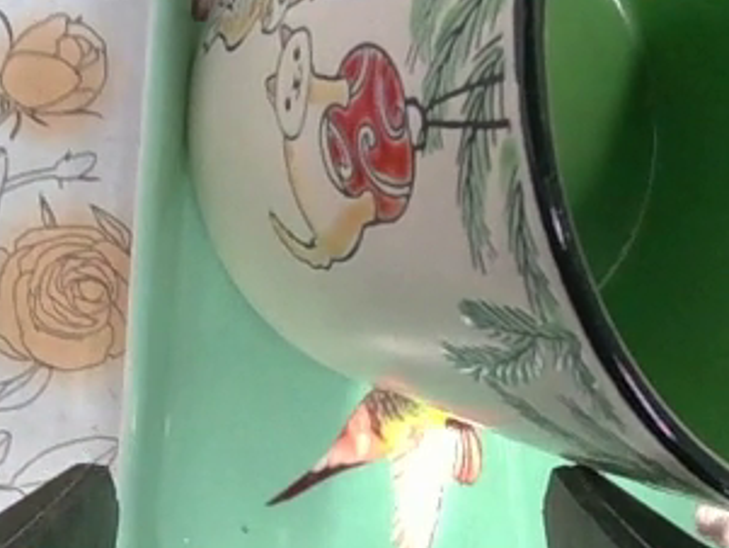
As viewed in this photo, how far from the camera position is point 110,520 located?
0.470 feet

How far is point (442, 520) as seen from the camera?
0.706ft

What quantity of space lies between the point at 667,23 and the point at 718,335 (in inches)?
2.37

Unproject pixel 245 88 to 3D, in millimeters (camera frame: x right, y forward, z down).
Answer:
(-17, 149, -26)

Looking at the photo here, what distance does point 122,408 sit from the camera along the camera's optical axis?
0.17m

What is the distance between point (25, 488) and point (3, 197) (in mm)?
52

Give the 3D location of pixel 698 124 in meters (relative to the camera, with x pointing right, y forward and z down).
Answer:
(0.061, 0.192, -0.027)

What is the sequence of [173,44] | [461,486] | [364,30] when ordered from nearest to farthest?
[364,30] < [173,44] < [461,486]

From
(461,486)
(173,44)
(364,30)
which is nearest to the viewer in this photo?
(364,30)

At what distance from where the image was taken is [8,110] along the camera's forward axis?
0.18 m

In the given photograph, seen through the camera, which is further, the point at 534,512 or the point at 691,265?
the point at 534,512

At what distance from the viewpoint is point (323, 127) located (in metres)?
0.12

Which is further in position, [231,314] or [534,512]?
[534,512]

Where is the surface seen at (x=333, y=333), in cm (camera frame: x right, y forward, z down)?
(-0.5, 15.0, 0.9)

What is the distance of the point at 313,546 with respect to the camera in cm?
20.3

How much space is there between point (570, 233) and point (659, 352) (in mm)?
90

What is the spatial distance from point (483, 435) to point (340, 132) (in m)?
0.11

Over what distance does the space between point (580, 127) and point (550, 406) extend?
10.2 centimetres

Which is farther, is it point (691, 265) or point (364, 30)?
point (691, 265)

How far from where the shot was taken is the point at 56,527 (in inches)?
4.53

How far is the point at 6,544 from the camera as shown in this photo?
4.21 inches

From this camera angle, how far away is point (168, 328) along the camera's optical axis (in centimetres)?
18.6

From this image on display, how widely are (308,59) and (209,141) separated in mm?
42
